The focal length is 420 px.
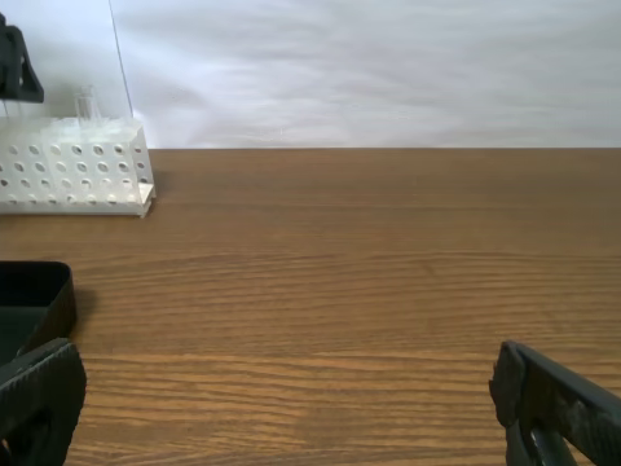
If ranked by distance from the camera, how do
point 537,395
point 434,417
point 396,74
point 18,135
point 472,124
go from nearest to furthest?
point 537,395 → point 434,417 → point 18,135 → point 396,74 → point 472,124

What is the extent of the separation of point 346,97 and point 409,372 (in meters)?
0.403

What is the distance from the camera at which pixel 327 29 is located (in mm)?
537

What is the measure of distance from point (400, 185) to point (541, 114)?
26.0 centimetres

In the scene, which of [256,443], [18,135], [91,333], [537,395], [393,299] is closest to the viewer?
[537,395]

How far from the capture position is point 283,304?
353 millimetres

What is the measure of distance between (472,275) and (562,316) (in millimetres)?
76

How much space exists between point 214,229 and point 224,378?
188mm

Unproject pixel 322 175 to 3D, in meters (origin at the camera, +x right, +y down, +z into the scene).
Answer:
(0.015, -0.074, 0.550)

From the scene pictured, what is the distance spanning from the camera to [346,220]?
18.26 inches

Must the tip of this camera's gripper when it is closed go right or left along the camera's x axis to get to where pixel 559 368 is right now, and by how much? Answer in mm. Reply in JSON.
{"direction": "right", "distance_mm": 51}

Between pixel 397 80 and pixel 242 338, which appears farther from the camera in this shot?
pixel 397 80

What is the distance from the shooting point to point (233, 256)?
0.404 metres

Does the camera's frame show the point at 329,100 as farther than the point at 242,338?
Yes

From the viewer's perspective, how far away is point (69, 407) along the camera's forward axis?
0.302 feet

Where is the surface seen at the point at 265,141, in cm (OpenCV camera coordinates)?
(-6.6, -13.3, 61.5)

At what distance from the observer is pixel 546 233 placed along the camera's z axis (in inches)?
17.98

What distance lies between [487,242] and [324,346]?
8.71 inches

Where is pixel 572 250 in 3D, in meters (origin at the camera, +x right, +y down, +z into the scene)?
(0.262, 0.018, 0.434)

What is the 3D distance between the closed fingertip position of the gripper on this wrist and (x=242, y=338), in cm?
23.4

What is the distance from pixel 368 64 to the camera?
564 mm

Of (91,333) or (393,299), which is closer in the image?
(91,333)

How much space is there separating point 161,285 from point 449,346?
0.244m

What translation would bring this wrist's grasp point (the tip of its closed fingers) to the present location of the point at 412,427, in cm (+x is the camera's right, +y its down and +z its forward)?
(6.8, 9.2, 16.9)

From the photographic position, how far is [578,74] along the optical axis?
592 millimetres

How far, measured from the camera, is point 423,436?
26.2 centimetres

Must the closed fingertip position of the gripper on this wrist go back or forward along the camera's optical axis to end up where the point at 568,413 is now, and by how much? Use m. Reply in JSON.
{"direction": "back", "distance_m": 0.026}
